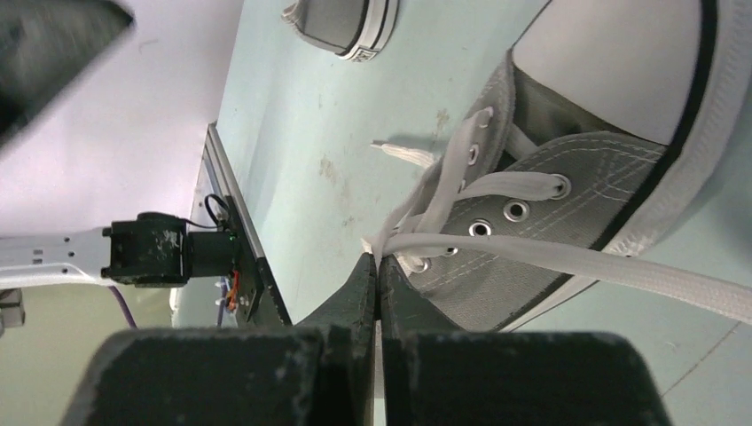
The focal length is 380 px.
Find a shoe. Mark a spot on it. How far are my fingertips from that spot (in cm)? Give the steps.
Where the fingertips would meet: at (377, 259), depth ≈ 14.9 cm
Shoe: at (346, 27), depth ≈ 26.8 cm
Ahead = object depth − fingertip depth = 26.8 − 14.9 = 11.9 cm
Right of the fingertips ≈ -2.2 cm
Down from the fingertips ≈ -14.9 cm
Total distance = √(ahead² + right² + down²) = √(11.9² + (-2.2)² + (-14.9)²) = 19.2 cm
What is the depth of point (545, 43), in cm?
14.1
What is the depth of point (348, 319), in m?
0.082
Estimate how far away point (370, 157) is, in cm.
30.0
